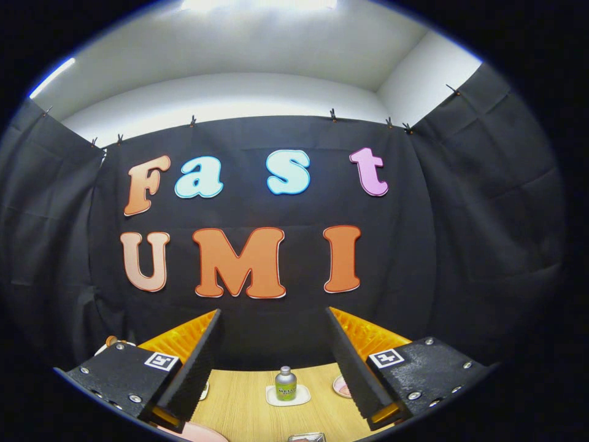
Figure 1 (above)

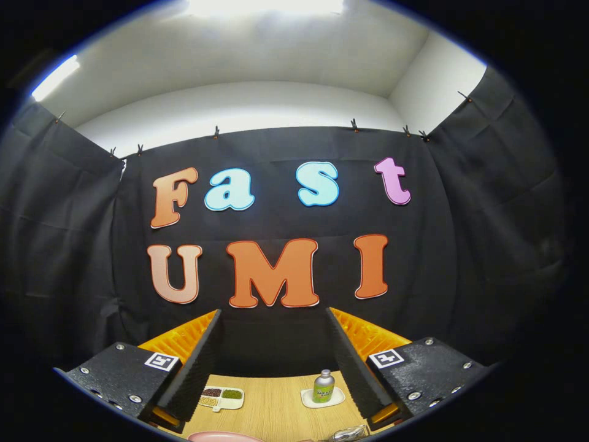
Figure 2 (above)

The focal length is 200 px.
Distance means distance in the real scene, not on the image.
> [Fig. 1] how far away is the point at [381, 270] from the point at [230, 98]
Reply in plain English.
They're about 165.0 cm apart.
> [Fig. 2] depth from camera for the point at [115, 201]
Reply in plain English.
Close to 82.3 cm.
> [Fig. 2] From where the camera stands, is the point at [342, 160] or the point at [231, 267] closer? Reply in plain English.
Looks like the point at [231, 267].
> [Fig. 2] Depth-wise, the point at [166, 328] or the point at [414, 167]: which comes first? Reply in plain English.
Closer: the point at [166, 328]
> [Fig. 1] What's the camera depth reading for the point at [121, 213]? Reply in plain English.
Depth: 72.9 cm.
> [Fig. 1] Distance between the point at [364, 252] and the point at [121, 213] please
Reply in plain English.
Roughly 117.0 cm in a straight line.
